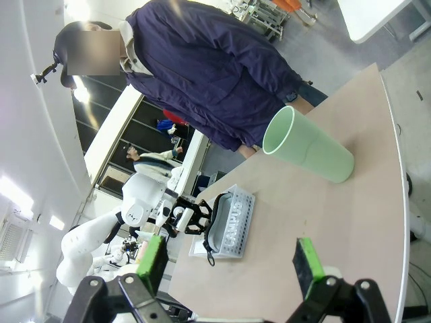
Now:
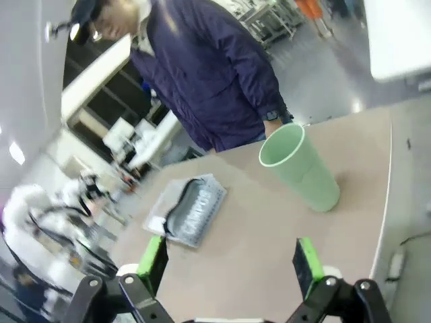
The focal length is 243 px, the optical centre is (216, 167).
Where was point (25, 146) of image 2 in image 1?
[62, 212]
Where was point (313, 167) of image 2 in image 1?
[315, 141]
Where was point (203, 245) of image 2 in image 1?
[247, 253]
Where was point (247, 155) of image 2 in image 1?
[265, 157]
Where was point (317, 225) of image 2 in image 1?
[342, 197]
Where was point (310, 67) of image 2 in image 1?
[306, 59]
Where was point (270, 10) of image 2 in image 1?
[252, 17]
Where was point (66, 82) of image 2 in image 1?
[85, 145]
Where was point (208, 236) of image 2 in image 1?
[248, 243]
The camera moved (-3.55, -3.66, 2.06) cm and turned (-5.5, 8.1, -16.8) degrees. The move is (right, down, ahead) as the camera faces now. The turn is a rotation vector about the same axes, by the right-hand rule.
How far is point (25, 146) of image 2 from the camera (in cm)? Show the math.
Same point in image 1: (62, 212)
Lens distortion: too large to triangulate
Depth by eye ≈ 354.9 cm
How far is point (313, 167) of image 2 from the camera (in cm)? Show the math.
Same point in image 1: (315, 141)
Lens distortion: too large to triangulate
Depth by eye ≈ 35.7 cm
